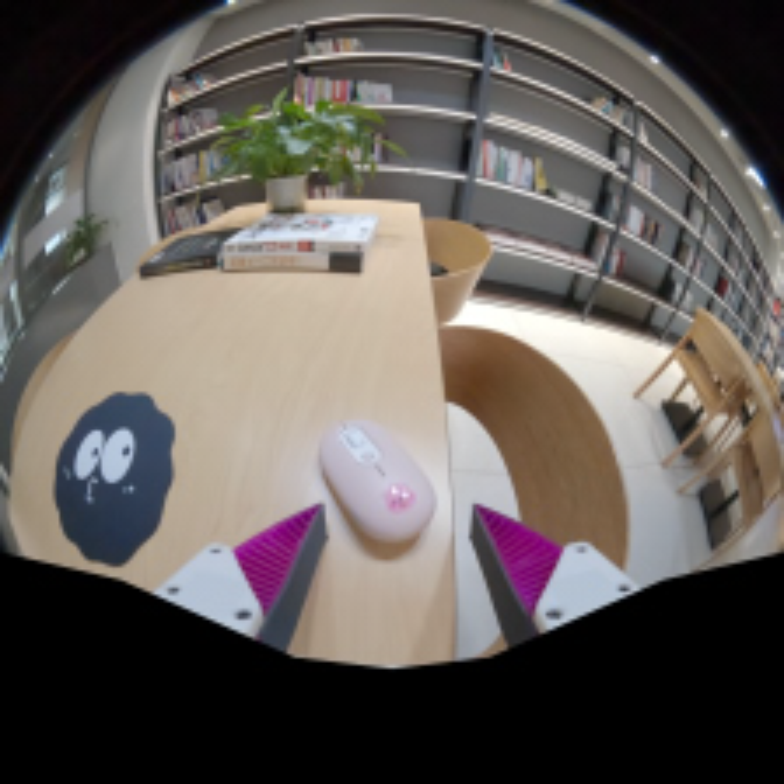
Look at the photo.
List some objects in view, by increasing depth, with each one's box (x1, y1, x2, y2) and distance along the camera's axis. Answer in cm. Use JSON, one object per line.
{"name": "pink computer mouse", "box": [318, 420, 438, 542], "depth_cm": 18.6}
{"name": "wooden chair", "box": [441, 326, 630, 567], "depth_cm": 33.5}
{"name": "book", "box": [220, 252, 364, 273], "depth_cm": 45.4}
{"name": "book", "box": [224, 214, 378, 256], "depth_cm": 47.4}
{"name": "book", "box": [140, 231, 234, 276], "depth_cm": 47.4}
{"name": "wooden chair", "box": [424, 217, 494, 326], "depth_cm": 87.5}

